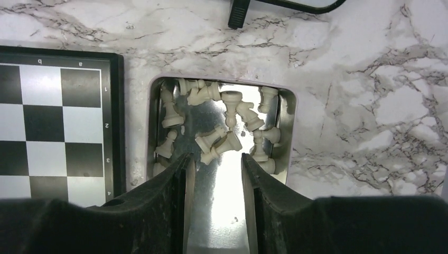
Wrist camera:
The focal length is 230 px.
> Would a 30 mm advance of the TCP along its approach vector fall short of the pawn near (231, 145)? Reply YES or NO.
YES.
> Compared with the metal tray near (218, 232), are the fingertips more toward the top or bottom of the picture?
Top.
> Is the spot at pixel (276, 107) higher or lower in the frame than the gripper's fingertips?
Higher.
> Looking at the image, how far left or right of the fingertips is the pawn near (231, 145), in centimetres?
1.1 cm to the right.
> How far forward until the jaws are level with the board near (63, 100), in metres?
~0.061 m.
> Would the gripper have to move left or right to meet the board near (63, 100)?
Left.
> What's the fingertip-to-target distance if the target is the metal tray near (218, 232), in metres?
~0.132 m.
